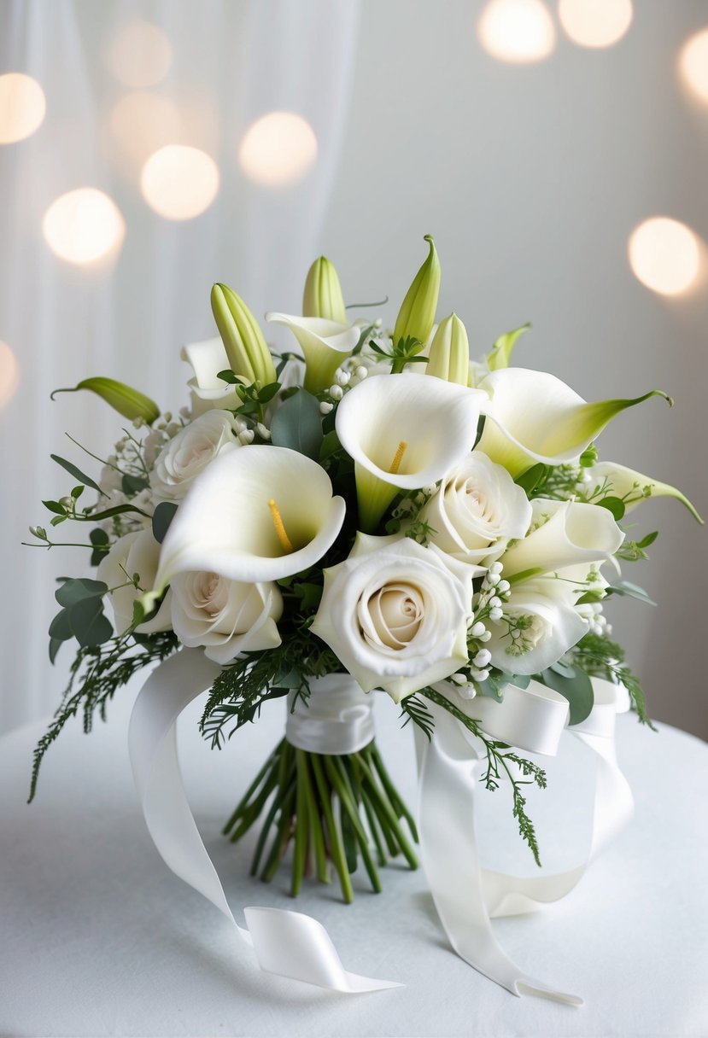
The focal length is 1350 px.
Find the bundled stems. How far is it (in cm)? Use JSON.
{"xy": [325, 816], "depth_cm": 79.9}
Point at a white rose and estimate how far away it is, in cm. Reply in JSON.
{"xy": [396, 615], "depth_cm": 62.9}
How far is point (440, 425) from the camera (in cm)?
65.1
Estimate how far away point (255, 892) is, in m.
0.786
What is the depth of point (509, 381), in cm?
69.4
